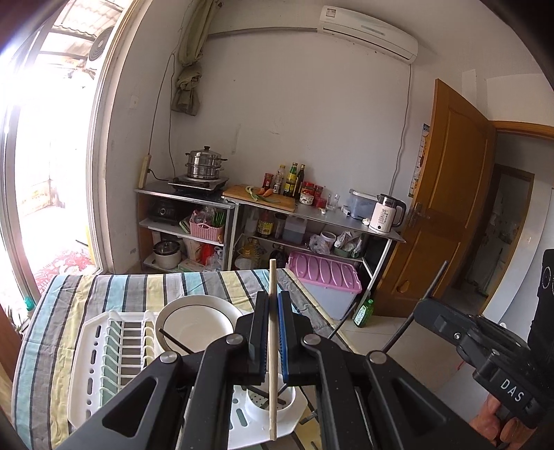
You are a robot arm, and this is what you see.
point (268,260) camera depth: 176 cm
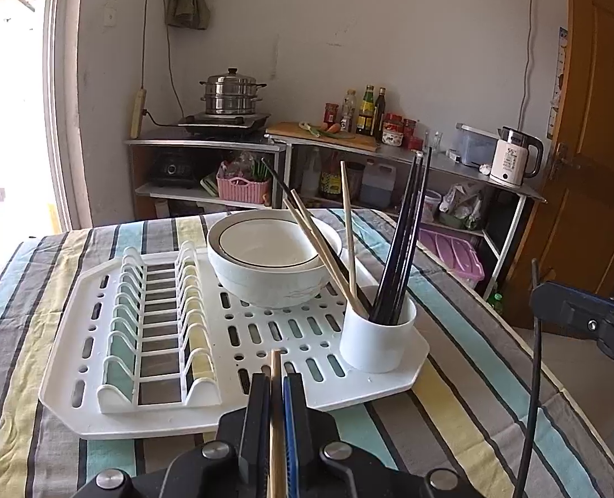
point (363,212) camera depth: 72 cm
